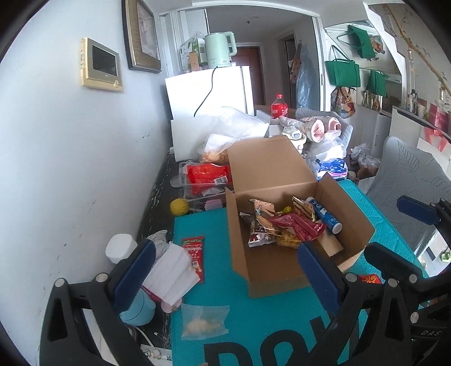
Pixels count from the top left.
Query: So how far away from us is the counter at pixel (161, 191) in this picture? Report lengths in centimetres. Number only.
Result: 65.1
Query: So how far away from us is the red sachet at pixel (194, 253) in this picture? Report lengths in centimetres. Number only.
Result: 38.5
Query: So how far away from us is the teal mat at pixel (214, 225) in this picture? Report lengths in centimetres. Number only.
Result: 46.2
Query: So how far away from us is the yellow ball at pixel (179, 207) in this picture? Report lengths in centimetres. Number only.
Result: 49.5
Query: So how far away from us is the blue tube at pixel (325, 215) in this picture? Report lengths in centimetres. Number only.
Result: 35.7
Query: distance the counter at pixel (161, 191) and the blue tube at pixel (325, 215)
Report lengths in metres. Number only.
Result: 0.575
